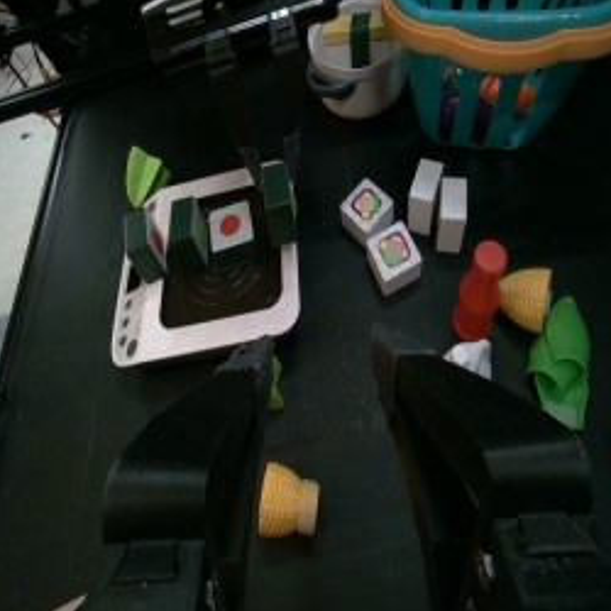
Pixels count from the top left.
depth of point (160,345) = 13.5 in
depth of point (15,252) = 58.3 in
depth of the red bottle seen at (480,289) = 11.0 in
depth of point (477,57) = 11.4 in
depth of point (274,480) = 10.6 in
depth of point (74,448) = 13.5 in
